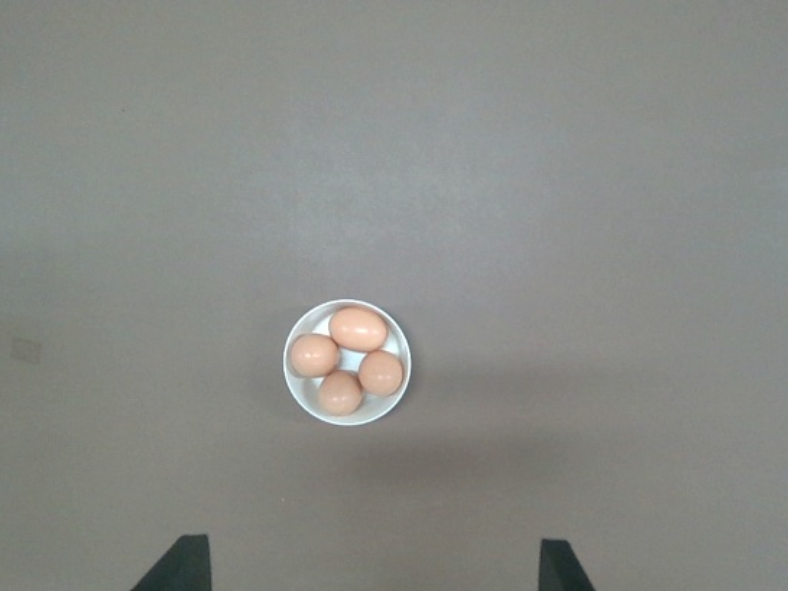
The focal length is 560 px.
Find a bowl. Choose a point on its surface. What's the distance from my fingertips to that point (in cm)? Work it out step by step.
Where the fingertips would meet: at (380, 552), depth ≈ 16.4 cm
Bowl: at (315, 321), depth ≈ 54.5 cm
Ahead = object depth - fingertip depth = 54.5 - 16.4 = 38.1 cm
Right of the fingertips ≈ -8.8 cm
Down from the fingertips ≈ -8.7 cm
Straight-line distance = √(ahead² + right² + down²) = √(38.1² + (-8.8)² + (-8.7)²) = 40.1 cm
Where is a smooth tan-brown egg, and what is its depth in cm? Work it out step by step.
Pixel: (341, 390)
Opposite edges: (340, 370), (340, 415)
Size in the image = 415 - 370 = 45 px
Physical size ≈ 4.2 cm
Distance = focal length · physical size / size in the image = 560 · 4.2 / 45 = 52.3 cm
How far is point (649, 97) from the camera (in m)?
0.535
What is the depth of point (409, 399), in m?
0.576
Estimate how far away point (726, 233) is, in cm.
55.2
